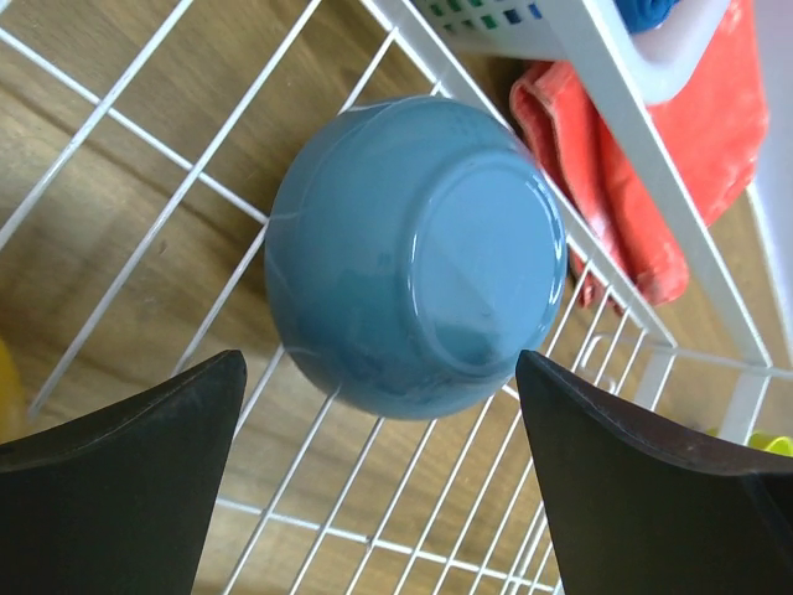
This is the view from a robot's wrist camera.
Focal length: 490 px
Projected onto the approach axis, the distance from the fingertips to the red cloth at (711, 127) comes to 24 cm.
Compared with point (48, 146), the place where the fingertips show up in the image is lower.
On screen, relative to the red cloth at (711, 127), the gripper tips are lower.
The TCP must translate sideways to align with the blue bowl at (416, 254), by 1 cm to the right.
